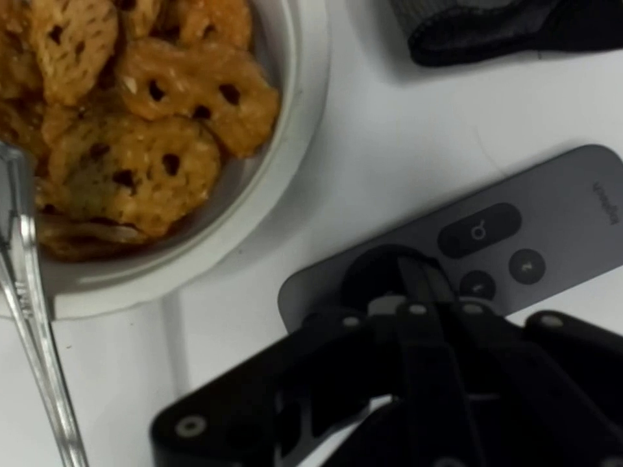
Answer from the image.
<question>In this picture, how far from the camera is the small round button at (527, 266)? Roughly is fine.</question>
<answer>18 centimetres</answer>
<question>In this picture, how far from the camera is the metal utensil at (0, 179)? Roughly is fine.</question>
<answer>13 centimetres</answer>
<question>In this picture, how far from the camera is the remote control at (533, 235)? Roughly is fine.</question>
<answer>18 centimetres</answer>
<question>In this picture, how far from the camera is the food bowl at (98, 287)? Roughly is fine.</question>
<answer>13 centimetres</answer>
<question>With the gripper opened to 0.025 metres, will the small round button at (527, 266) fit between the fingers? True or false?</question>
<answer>True</answer>
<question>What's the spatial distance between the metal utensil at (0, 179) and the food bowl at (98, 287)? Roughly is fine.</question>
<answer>4 centimetres</answer>
